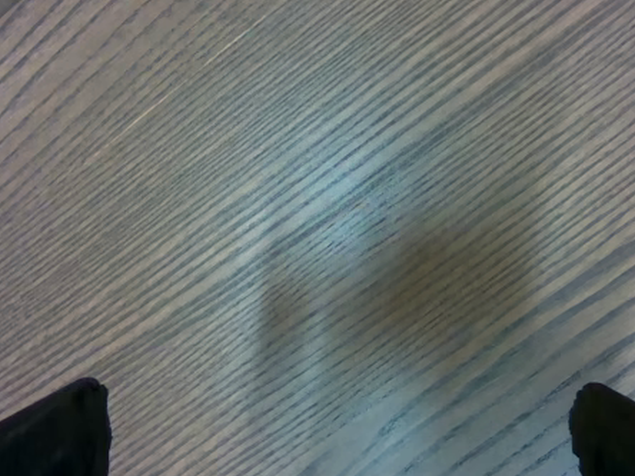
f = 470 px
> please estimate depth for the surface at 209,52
It's about 0.209 metres away.
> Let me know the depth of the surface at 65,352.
Depth: 0.223 metres.
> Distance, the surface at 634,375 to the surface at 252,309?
Looks like 0.161 metres.
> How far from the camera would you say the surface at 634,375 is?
The camera is 0.178 metres from the surface at 634,375.
